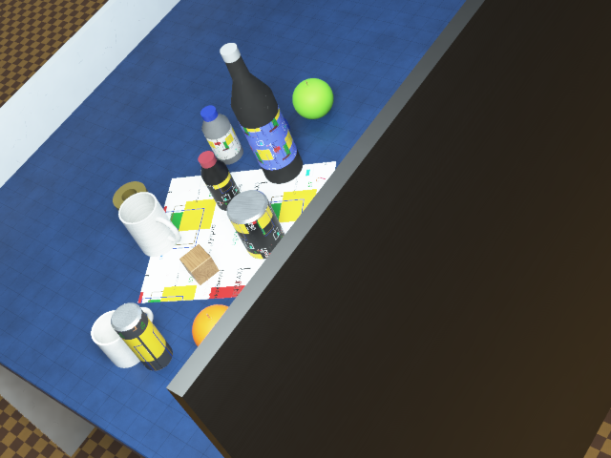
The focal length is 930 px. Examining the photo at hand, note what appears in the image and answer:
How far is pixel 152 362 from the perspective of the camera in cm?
151.3

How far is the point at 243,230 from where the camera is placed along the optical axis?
1.555m

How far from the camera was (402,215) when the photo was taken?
1.013 m

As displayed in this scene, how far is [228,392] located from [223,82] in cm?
119.5

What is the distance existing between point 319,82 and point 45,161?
628mm

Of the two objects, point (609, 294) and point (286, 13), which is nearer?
point (609, 294)

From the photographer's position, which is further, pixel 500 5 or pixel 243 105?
pixel 243 105

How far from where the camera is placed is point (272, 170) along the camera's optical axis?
169.3 centimetres

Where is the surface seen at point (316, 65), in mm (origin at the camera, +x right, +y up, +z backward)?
(23, 336, -1901)

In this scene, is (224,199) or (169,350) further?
(224,199)

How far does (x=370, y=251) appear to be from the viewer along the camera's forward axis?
3.225ft

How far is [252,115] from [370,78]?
34.3cm

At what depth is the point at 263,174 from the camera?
5.743 feet

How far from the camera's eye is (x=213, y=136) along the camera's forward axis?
1.736 m

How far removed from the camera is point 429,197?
3.442ft

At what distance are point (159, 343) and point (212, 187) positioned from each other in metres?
0.318

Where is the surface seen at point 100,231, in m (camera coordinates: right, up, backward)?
(-0.395, -0.005, -1.784)
